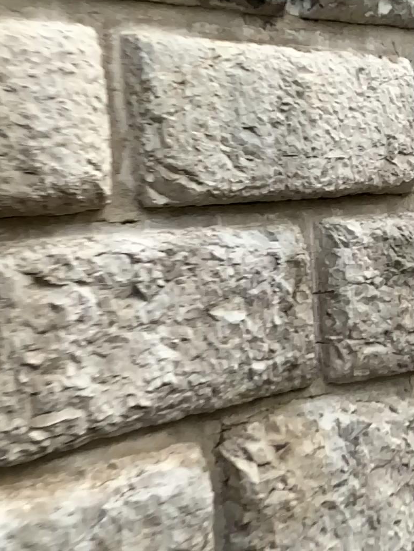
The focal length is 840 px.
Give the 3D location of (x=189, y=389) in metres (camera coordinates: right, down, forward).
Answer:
(-0.04, 0.23, 1.72)

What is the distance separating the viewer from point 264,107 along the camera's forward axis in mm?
1838

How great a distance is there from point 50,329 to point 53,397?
12cm

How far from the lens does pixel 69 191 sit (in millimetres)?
1571

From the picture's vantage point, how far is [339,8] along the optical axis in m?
2.03

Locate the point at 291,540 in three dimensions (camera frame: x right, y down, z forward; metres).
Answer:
(0.19, 0.58, 1.87)

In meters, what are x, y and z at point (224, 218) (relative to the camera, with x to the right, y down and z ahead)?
(0.04, -0.13, 1.85)

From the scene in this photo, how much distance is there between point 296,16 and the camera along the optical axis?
78.0 inches

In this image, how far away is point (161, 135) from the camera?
1.72 metres

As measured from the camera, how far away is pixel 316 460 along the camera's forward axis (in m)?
1.91

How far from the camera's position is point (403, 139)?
6.95 feet

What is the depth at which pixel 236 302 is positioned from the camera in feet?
5.84

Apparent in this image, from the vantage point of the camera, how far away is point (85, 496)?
161 cm

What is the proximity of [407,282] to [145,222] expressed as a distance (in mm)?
737
